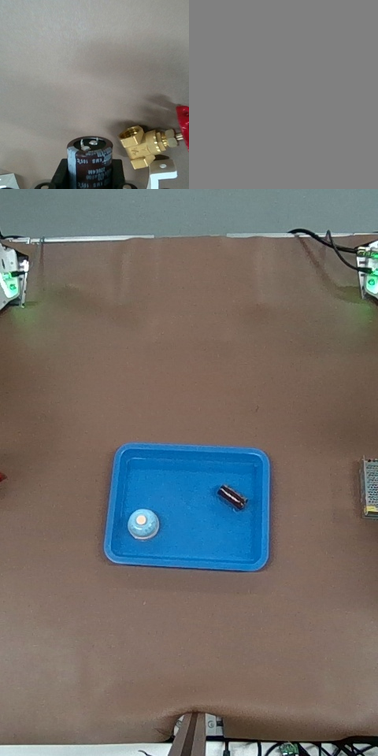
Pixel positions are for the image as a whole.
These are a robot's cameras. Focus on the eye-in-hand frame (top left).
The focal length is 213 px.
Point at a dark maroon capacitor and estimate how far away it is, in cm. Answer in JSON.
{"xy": [90, 176], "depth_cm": 12.9}
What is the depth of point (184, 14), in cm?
18.9
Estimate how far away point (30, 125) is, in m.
0.224
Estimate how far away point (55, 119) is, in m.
0.221
